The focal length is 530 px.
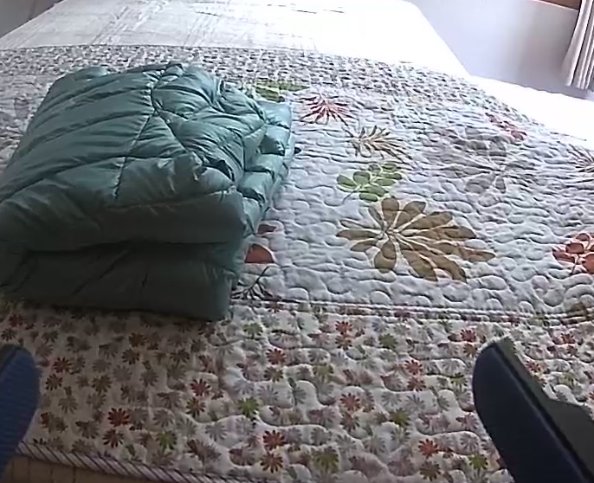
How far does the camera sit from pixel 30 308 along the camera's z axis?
0.386m

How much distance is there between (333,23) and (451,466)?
1.101m

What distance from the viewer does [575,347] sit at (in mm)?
398

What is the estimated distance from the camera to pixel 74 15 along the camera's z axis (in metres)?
1.168

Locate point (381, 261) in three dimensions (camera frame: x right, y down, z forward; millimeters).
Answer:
(76, 19, 475)

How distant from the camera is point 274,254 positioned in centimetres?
47.0

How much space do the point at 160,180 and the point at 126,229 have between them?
0.040 metres

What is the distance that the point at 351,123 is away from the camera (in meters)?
0.726

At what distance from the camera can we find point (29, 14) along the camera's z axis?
1793 millimetres

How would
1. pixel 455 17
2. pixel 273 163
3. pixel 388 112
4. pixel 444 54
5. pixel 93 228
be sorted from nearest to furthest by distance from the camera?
pixel 93 228, pixel 273 163, pixel 388 112, pixel 444 54, pixel 455 17

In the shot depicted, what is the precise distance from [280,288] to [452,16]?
225.5 centimetres

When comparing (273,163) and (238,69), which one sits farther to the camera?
(238,69)

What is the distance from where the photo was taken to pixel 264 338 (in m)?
0.388

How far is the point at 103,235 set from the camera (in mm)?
346

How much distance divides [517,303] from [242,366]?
244 mm

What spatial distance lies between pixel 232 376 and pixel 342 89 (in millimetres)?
589

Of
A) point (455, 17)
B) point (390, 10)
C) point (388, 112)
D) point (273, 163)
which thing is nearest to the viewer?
point (273, 163)

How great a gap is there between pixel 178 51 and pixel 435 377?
0.794m

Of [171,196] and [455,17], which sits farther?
[455,17]

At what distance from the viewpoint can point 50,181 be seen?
351 mm

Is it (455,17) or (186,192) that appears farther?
(455,17)

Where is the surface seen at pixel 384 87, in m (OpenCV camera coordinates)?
(0.149, -0.253, 0.853)

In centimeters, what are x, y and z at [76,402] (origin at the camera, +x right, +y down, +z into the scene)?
(-14.4, 10.9, 32.3)
